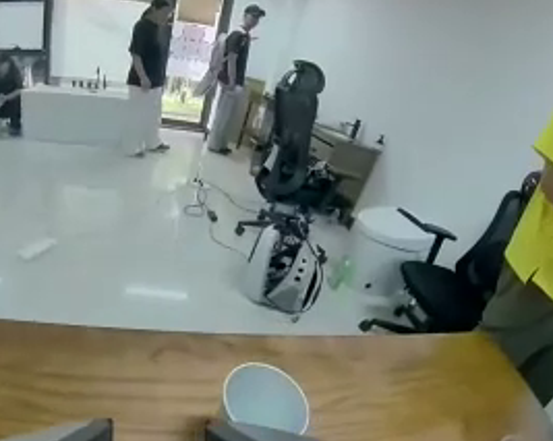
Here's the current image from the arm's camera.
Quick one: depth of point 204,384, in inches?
12.1 inches
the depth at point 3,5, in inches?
110.6 inches
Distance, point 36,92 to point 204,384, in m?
3.693 metres
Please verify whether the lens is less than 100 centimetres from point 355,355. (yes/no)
yes
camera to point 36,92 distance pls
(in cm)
259.8 centimetres
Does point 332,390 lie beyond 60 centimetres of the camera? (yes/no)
no
